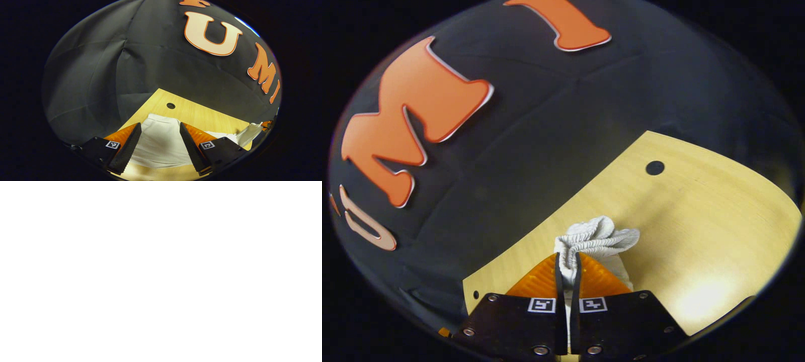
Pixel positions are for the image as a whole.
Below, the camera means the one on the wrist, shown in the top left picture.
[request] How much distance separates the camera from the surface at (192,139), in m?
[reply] 0.088
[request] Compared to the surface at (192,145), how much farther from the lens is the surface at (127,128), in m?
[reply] 0.040
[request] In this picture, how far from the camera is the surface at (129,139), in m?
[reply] 0.087
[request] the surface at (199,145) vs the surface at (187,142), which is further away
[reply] surface at (187,142)
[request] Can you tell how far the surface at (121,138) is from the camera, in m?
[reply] 0.085
